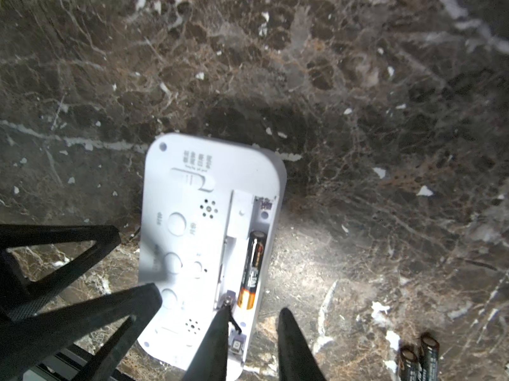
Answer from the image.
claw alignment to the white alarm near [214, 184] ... 2.0 centimeters to the left and 4.4 centimeters up.
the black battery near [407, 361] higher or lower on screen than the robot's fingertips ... Lower.
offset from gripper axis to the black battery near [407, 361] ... 10.5 centimeters to the right and 6.9 centimeters down.
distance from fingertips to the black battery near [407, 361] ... 12.7 centimeters.
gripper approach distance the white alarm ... 3.8 centimeters.
